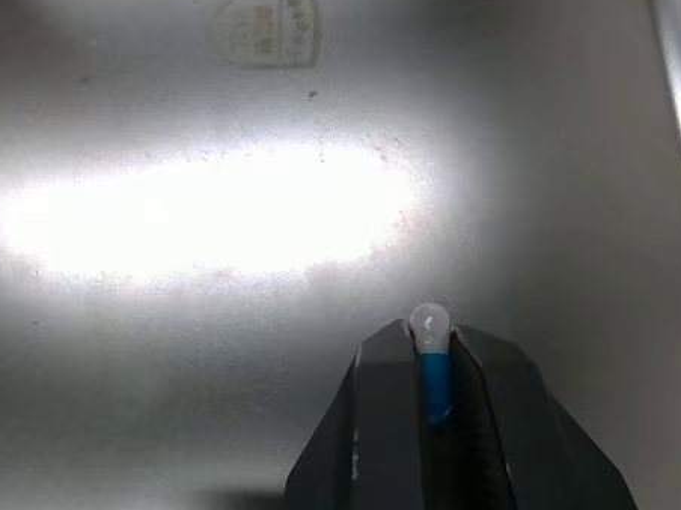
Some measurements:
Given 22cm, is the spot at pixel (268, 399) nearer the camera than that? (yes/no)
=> Yes.
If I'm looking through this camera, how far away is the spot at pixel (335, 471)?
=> Approximately 6.6cm.
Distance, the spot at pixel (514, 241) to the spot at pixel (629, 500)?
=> Approximately 5.6cm.
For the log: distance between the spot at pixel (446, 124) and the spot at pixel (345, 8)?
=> Approximately 3.5cm.
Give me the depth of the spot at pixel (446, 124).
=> Approximately 11.7cm.
